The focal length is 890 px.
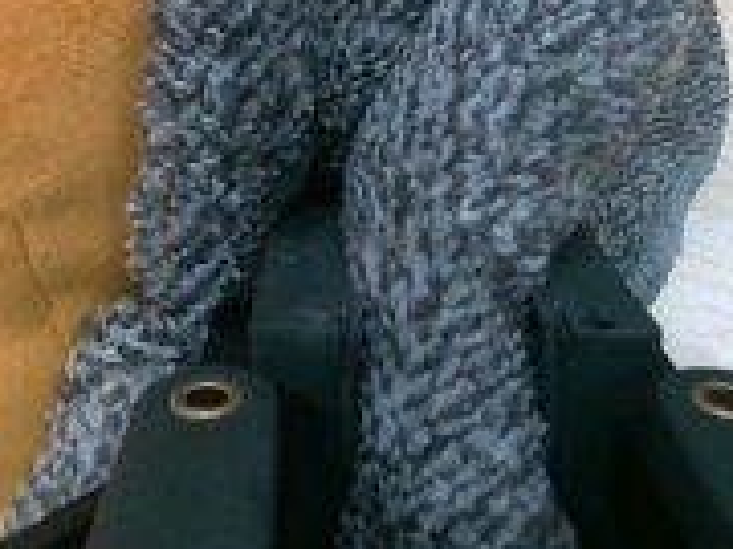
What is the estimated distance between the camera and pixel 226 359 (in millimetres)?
83

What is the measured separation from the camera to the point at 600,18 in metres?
0.08

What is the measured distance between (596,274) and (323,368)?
2.8 cm

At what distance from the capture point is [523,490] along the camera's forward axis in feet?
0.24

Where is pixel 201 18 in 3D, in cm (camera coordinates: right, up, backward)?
(-1.5, 2.3, -7.9)

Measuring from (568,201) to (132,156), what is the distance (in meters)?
0.04

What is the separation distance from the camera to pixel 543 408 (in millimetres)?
79

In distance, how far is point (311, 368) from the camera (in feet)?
0.24

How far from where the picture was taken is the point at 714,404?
7.3cm

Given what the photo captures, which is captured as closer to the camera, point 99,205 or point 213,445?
point 213,445

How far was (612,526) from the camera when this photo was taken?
0.256 ft

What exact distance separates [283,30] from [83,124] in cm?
2.1

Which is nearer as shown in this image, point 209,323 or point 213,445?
point 213,445

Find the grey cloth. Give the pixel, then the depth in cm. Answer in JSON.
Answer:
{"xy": [449, 18], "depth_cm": 8.1}

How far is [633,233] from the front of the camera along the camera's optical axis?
123 millimetres

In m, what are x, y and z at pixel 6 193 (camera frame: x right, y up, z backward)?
(-0.035, 0.008, -0.085)

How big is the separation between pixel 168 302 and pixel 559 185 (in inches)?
1.56
